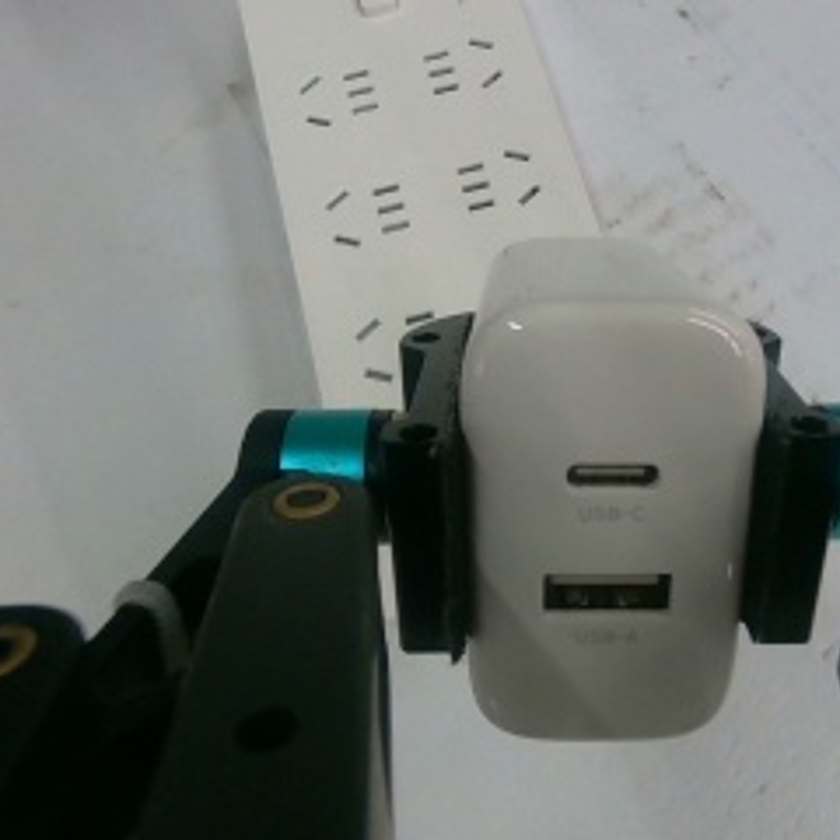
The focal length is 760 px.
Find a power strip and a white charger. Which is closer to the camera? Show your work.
Power strip: pixel (425, 169), depth ≈ 22.2 cm
White charger: pixel (610, 379), depth ≈ 8.1 cm
Depths: 8.1 < 22.2
Answer: white charger
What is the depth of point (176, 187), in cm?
25.5
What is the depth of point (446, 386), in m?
0.093
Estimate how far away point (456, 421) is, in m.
0.087
